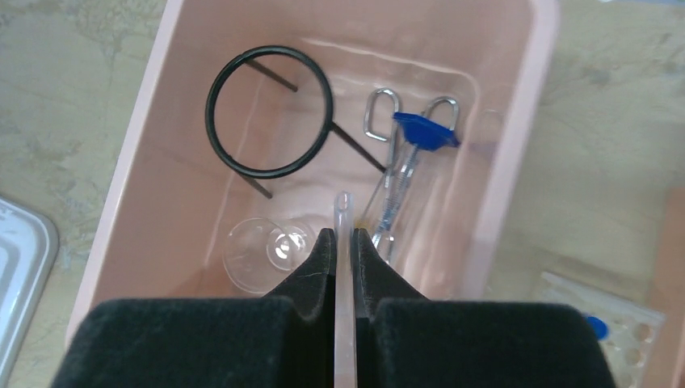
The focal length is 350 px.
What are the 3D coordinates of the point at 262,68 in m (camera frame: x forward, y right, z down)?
(0.250, -0.062, -0.094)

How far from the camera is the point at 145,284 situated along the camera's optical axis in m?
0.237

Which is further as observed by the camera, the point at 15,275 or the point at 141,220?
the point at 15,275

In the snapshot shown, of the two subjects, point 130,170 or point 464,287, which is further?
point 130,170

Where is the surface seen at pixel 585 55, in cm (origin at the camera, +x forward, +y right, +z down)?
(30.1, 20.5, -12.6)

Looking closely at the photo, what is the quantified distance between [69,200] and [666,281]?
0.562 meters

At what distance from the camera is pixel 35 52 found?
1.298ft

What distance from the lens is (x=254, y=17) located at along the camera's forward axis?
0.810 feet

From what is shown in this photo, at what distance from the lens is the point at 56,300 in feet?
1.225

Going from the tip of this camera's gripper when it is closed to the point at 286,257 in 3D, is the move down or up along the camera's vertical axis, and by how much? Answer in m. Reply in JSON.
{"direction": "down", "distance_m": 0.039}

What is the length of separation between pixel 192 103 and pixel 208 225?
10.2 centimetres

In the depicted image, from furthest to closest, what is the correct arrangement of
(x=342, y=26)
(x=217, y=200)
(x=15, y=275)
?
(x=15, y=275) > (x=217, y=200) > (x=342, y=26)

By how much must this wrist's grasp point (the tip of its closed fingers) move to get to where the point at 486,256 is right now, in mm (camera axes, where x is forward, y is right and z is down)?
(19, 68, 12)

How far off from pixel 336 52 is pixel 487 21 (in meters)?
0.132

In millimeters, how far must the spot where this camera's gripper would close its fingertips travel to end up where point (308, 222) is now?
182

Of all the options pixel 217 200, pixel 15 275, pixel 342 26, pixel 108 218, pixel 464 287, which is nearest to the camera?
pixel 464 287

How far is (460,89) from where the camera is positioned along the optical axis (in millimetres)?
290

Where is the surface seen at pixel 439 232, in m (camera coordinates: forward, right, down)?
(0.295, 0.076, 0.027)

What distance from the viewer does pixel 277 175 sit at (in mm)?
206

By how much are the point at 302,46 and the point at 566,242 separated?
0.279m

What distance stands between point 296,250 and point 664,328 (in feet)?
0.970

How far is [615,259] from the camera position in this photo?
11.35 inches

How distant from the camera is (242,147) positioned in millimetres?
296

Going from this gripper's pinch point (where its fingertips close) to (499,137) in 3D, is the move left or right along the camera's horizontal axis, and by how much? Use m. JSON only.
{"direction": "right", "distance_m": 0.078}

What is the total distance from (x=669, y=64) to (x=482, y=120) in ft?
0.634

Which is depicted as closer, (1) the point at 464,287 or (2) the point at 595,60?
(1) the point at 464,287

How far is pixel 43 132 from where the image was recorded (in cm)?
38.8
